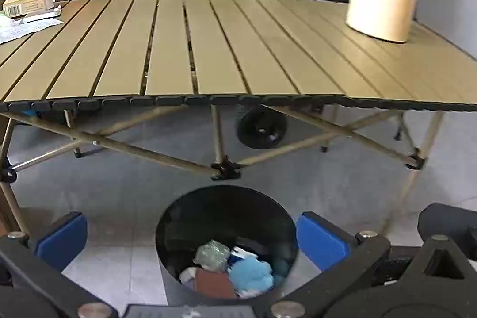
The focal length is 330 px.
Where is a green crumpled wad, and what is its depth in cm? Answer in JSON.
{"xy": [212, 254], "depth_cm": 61.8}
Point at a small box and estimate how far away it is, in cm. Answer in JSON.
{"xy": [29, 5], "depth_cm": 68.8}
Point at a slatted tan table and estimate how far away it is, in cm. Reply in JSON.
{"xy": [195, 50], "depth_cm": 47.4}
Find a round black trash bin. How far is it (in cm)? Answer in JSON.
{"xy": [226, 205], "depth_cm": 58.9}
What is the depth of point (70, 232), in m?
0.119
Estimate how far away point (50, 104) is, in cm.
36.0
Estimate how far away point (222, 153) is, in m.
0.561
